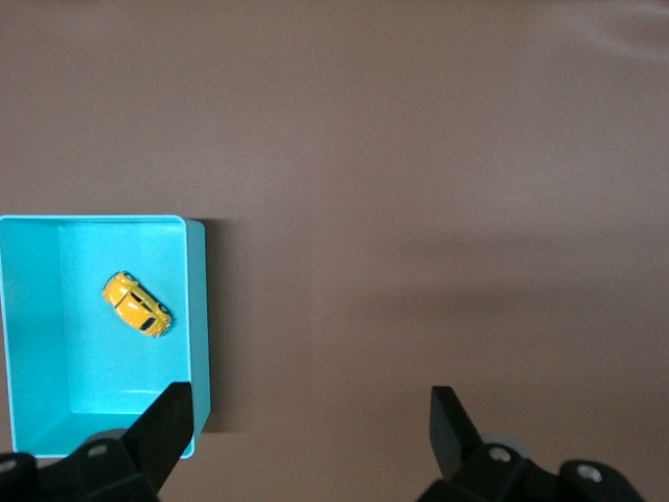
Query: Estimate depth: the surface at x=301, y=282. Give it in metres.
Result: Roughly 0.612m.
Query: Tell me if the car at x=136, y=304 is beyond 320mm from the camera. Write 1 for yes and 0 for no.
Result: 1
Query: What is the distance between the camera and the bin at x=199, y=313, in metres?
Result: Roughly 0.570m.
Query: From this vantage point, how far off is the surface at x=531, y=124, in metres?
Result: Roughly 0.590m.
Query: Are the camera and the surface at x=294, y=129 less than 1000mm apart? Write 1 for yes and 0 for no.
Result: 1
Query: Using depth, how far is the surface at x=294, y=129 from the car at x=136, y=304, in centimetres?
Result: Roughly 34.2cm.
